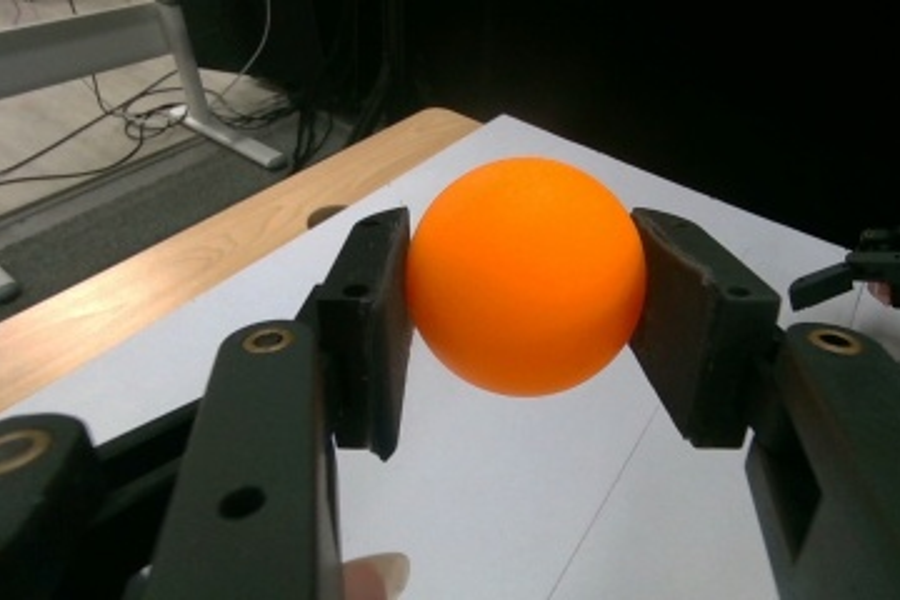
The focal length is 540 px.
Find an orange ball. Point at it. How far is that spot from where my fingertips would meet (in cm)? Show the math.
Where the fingertips would meet: at (508, 276), depth ≈ 10.8 cm
Orange ball: at (526, 268), depth ≈ 9.3 cm
Forward = object depth − fingertip depth = 9.3 − 10.8 = -1.5 cm
Right of the fingertips ≈ 0.2 cm
Down from the fingertips ≈ -0.1 cm
Straight-line distance = √(forward² + right² + down²) = √((-1.5)² + 0.2² + (-0.1)²) = 1.5 cm
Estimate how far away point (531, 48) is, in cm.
137.0
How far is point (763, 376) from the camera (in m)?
0.079
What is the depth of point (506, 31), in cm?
139.1
